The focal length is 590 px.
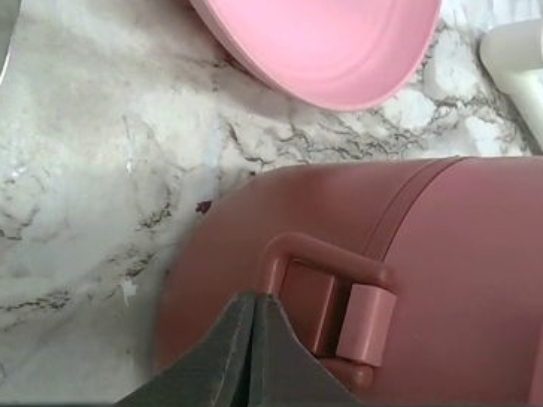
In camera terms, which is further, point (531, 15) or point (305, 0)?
point (531, 15)

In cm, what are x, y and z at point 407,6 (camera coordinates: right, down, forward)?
(7.4, -10.7, 32.1)

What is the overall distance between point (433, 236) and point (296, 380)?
0.072m

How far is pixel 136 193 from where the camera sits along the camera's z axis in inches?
8.47

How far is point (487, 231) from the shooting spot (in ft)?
0.458

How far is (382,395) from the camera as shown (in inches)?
5.17

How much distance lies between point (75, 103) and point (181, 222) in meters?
0.061

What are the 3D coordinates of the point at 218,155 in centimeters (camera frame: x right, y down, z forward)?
(-2.2, -1.9, 24.4)

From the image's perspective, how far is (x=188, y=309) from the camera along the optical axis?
19.9cm

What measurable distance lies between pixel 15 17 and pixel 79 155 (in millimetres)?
46

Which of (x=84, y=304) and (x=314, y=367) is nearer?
(x=314, y=367)

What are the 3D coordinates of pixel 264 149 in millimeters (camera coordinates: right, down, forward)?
(-3, -24, 263)

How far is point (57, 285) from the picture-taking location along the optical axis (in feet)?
0.634

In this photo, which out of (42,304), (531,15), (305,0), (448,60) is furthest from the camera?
(531,15)

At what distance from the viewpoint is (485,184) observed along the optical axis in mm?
154

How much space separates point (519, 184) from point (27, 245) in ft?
0.482

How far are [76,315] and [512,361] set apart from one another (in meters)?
0.141

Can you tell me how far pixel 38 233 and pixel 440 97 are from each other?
0.920 ft

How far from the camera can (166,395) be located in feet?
0.267

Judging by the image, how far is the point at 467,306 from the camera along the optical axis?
129 millimetres

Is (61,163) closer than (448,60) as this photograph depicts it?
Yes

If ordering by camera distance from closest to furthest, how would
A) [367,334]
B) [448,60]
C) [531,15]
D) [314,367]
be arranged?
[314,367] → [367,334] → [448,60] → [531,15]

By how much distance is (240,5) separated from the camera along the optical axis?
245 mm
